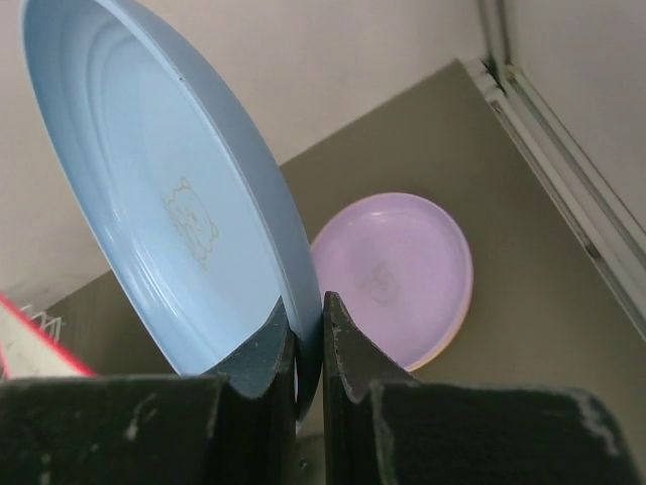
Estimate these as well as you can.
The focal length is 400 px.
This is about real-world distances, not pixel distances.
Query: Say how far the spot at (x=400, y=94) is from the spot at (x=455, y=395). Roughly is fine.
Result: 54 cm
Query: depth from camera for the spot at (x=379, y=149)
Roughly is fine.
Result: 51 cm
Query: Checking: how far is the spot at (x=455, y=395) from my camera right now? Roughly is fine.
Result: 3 cm
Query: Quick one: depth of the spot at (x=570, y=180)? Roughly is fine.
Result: 39 cm
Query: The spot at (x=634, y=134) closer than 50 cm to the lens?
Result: yes
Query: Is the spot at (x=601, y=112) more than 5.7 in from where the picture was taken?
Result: yes
